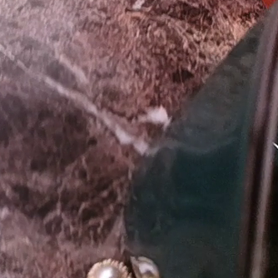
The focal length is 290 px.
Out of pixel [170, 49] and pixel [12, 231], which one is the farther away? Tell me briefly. That's pixel [170, 49].
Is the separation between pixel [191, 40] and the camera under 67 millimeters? no
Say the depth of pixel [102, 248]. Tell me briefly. Maybe 97 millimeters.
